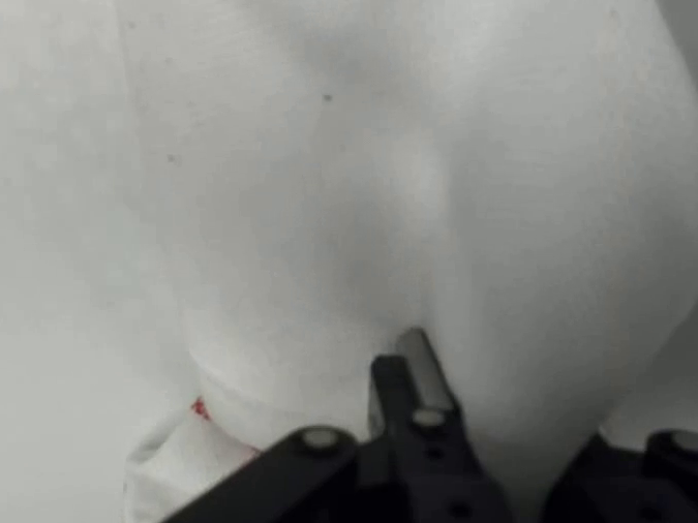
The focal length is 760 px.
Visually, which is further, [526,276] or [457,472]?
[526,276]

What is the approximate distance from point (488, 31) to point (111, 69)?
0.10 meters

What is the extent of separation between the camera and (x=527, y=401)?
0.13 m

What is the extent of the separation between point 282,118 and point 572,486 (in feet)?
0.34

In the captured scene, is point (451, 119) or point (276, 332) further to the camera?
point (276, 332)

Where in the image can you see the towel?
(305,231)

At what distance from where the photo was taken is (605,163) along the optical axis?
13.4cm

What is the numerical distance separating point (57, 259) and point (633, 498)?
0.551 feet

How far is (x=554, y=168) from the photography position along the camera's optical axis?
0.448 ft

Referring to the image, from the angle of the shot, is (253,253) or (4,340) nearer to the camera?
(253,253)

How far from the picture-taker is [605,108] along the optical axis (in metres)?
0.14

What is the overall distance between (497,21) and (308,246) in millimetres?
66

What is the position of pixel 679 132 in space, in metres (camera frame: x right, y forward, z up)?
(0.057, 0.137, 0.022)

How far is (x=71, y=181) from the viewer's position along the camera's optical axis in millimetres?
205

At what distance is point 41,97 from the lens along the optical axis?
0.20m

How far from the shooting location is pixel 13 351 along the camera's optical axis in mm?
227

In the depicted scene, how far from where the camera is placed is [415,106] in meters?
0.16

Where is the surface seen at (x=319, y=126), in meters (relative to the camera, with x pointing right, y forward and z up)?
(-0.007, 0.174, 0.031)
